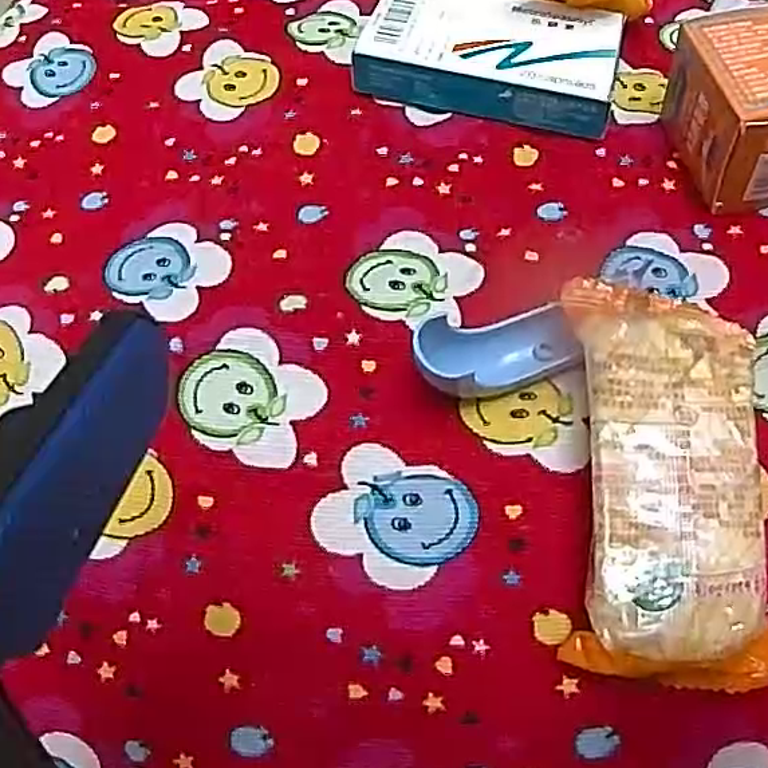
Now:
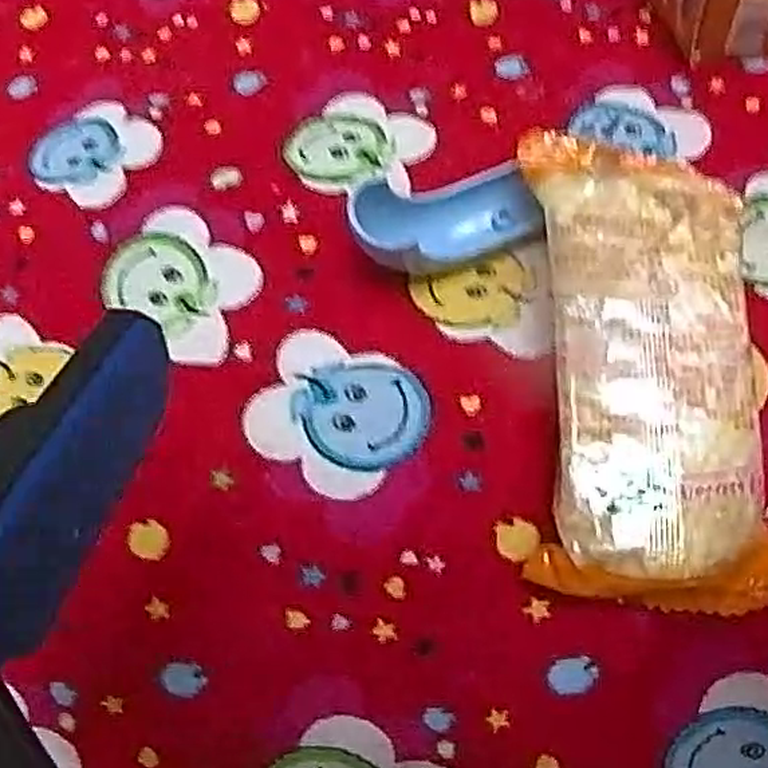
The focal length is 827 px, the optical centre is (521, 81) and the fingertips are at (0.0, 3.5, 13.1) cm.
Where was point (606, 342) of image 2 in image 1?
[635, 463]
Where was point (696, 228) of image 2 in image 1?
[714, 365]
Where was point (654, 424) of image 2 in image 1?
[675, 532]
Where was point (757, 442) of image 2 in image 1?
[763, 549]
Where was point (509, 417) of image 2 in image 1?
[548, 524]
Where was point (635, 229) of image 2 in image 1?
[663, 366]
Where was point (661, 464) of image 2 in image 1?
[680, 564]
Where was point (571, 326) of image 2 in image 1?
[605, 449]
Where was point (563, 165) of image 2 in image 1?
[600, 308]
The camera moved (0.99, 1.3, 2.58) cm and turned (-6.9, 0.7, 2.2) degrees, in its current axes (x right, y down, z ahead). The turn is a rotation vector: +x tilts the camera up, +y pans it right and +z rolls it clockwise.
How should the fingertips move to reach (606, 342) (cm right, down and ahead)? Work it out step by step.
In image 1: (635, 463)
Lens distortion: too large to triangulate
Depth by eye ≈ 15.0 cm
Right of the camera ≈ 1.6 cm
Down from the camera ≈ 4.9 cm
Offset = (right, down, depth) - fingertips = (1.6, 4.9, 15.0) - (0.0, 3.5, 13.1) = (1.6, 1.4, 1.9) cm
Between the fingers? no
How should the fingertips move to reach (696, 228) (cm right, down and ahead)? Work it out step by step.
In image 1: (714, 365)
Lens distortion: too large to triangulate
Depth by eye ≈ 17.2 cm
Right of the camera = (x - centre x) * depth / focal length = (696 - 521) * 17.2 / 827 = 3.6 cm
Down from the camera = (y - centre y) * depth / focal length = (228 - 81) * 17.2 / 827 = 3.1 cm
Offset = (right, down, depth) - fingertips = (3.6, 3.1, 17.2) - (0.0, 3.5, 13.1) = (3.6, -0.4, 4.1) cm
Between the fingers? no
